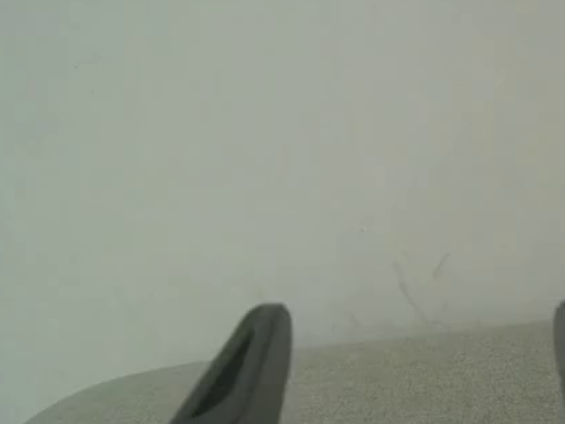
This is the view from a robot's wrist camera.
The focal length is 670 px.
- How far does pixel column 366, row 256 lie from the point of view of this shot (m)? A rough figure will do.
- 0.59m
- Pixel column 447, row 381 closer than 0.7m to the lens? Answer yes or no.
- yes
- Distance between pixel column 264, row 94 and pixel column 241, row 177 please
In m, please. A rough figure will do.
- 0.08m
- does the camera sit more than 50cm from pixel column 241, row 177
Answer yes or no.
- yes
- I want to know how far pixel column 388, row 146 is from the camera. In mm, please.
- 542mm
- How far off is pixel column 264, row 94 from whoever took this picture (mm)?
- 559mm
